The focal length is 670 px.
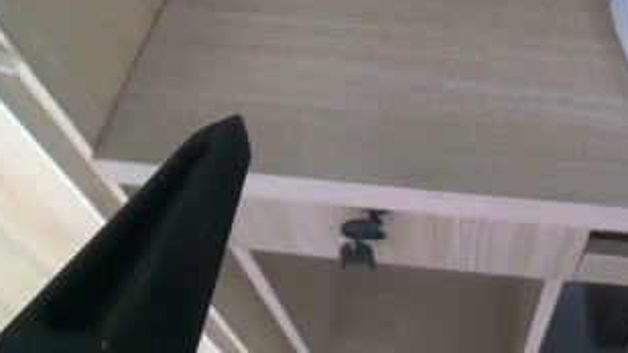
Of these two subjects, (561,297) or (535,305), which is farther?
(561,297)

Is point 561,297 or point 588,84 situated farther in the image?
point 561,297

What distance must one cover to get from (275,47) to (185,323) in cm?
37.4

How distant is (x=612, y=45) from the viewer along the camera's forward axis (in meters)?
0.425

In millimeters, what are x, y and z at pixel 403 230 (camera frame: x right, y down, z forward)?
(62, 37, 460)

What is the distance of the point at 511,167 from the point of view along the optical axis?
38.7cm

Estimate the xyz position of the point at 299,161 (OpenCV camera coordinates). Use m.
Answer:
(-0.007, -0.009, 0.412)

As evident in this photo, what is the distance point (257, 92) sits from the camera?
0.446 m

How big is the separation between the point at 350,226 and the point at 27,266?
0.288 metres

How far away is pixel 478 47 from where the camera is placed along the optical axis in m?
0.440

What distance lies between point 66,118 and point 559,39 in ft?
1.019

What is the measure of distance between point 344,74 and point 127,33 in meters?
0.143

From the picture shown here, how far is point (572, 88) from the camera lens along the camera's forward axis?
1.348ft

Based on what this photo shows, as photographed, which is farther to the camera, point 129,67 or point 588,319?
point 588,319

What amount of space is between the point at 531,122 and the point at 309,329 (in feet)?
1.638

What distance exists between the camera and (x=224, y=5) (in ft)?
1.622

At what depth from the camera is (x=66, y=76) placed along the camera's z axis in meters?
0.408

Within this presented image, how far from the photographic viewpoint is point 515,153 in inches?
15.43

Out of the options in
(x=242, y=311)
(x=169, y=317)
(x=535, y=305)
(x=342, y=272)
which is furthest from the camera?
(x=342, y=272)

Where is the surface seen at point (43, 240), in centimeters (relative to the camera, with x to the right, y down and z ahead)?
(-18.9, 4.6, 52.8)

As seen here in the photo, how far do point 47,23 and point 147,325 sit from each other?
331mm

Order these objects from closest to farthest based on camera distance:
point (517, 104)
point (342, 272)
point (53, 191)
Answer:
1. point (517, 104)
2. point (53, 191)
3. point (342, 272)

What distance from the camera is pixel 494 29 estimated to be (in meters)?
0.448
